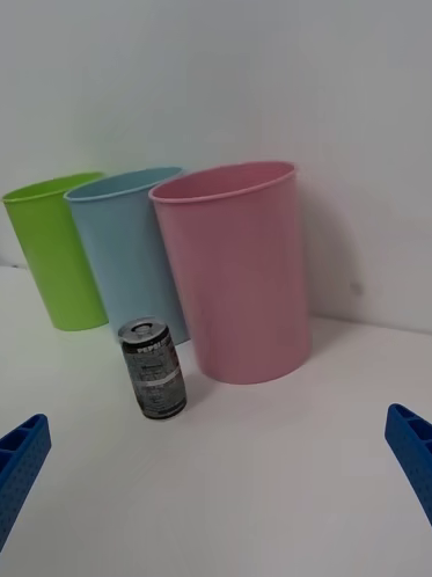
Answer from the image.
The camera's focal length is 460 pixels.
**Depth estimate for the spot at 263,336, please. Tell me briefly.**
0.498m.

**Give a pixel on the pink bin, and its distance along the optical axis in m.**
240,268, 0.463m

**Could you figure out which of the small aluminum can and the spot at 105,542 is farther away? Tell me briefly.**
The small aluminum can is further.

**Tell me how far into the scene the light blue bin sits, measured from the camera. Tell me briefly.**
The camera is 0.570m from the light blue bin.

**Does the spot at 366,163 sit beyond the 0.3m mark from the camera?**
Yes

